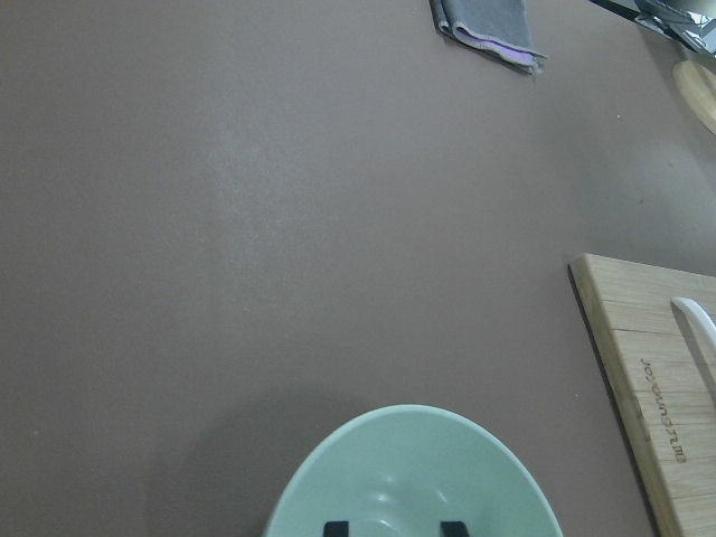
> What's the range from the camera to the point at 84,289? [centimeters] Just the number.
23
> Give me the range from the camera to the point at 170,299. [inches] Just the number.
10
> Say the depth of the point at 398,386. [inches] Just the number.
11
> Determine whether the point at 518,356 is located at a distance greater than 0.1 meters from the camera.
Yes
